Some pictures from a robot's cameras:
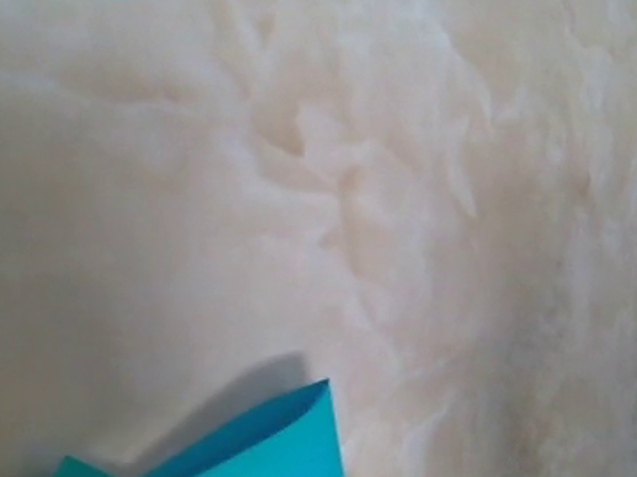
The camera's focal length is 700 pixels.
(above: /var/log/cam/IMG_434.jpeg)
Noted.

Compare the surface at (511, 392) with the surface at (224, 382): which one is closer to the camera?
The surface at (224, 382).
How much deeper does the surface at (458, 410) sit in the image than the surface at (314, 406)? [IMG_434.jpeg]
Around 5.7 cm.
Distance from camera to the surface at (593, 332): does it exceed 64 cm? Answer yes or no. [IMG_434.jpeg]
No.
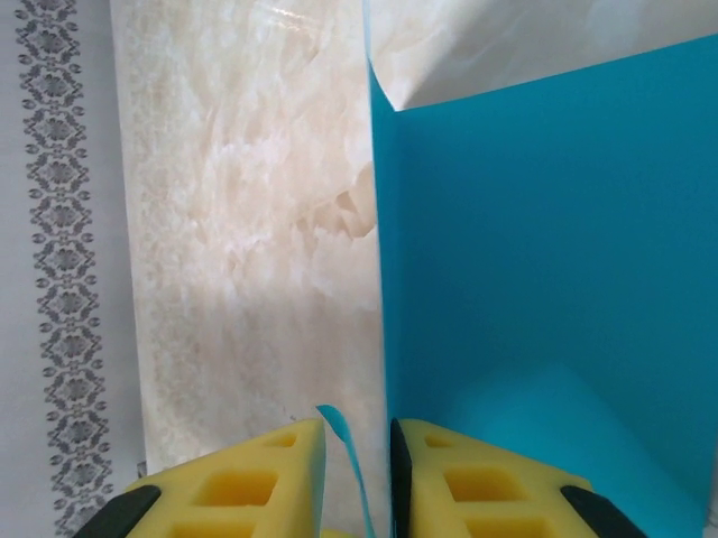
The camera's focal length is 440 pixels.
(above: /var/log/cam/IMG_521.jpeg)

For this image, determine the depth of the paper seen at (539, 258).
Around 11.4 cm.
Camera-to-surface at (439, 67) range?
Around 13.7 cm.
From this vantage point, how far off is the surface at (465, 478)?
Around 7.1 cm.
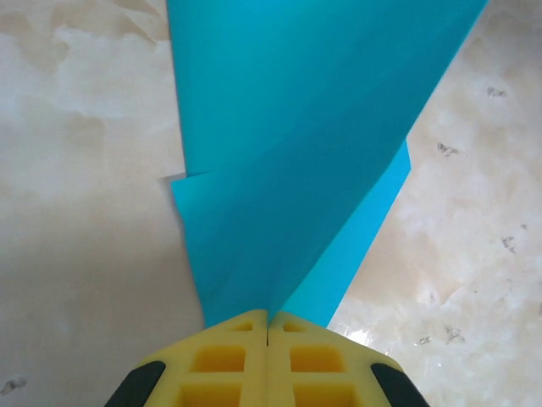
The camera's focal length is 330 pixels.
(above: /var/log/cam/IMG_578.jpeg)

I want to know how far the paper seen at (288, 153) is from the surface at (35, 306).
Around 9.2 cm.
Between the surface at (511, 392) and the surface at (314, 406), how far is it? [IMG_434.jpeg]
Around 10.0 cm.
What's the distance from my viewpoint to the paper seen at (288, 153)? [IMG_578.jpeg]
Around 12.5 cm.
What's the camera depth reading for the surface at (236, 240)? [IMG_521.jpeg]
Around 28.0 cm.
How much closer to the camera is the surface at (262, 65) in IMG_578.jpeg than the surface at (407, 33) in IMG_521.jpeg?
2.0 cm.
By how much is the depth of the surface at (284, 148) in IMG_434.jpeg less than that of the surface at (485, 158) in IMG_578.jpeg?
3.6 cm.
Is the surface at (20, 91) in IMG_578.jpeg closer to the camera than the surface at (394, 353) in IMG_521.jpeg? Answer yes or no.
Yes.
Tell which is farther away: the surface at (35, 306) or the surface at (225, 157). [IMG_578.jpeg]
The surface at (225, 157).
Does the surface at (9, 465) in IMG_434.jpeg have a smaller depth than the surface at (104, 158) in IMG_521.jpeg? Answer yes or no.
Yes.
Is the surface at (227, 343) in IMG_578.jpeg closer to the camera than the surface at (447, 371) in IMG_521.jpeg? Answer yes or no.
Yes.
